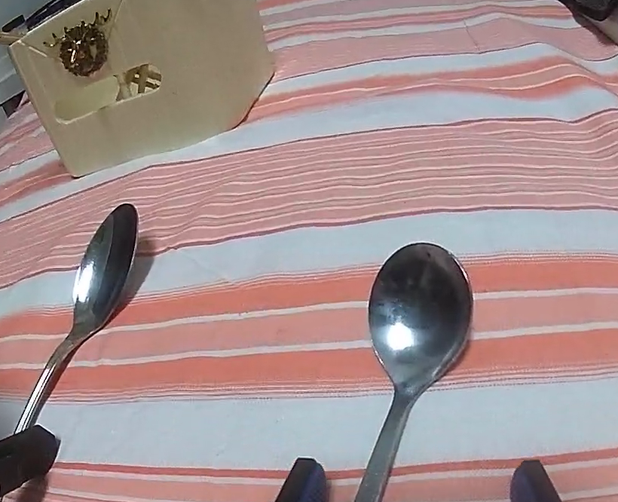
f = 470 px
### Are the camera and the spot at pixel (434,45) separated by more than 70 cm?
No.

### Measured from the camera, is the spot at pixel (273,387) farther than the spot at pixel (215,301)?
No.

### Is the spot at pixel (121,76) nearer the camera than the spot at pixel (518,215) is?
No.

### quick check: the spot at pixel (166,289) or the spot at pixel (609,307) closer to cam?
The spot at pixel (609,307).

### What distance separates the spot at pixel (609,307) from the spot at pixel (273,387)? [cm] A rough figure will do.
12 cm.

